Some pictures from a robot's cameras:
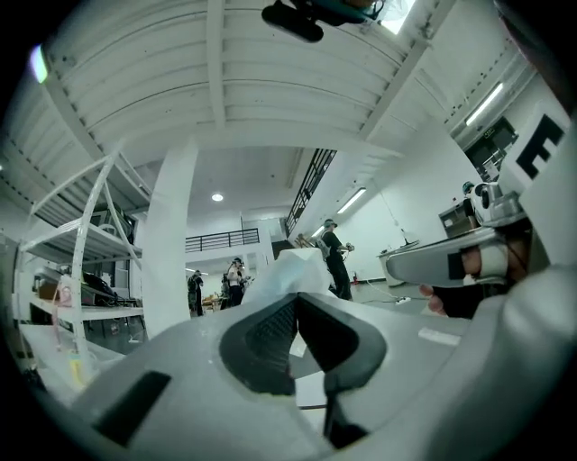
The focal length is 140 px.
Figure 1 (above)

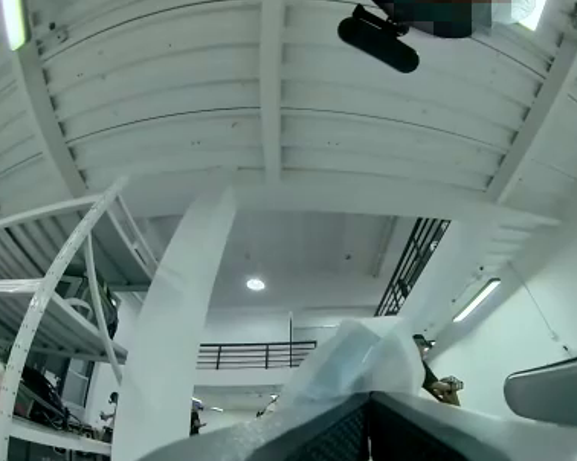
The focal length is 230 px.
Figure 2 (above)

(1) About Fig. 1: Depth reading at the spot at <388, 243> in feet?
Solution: Estimated at 9.8 ft.
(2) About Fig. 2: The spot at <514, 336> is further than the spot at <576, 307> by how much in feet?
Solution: Roughly 2.9 ft.
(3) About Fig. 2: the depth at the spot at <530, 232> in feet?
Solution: Roughly 6.7 ft from the viewpoint.
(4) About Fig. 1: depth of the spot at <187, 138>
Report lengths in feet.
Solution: Close to 3.7 ft.
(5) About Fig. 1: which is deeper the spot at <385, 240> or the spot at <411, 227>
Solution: Looks like the spot at <385, 240>.
